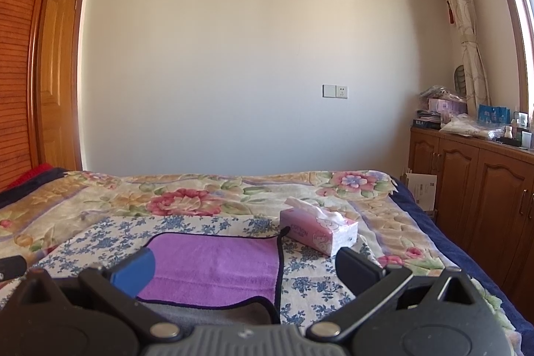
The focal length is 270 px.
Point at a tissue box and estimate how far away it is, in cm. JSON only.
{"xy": [326, 236], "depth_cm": 50.8}
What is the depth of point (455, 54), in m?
1.43
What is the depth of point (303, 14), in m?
1.56
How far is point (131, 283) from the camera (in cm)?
9.8
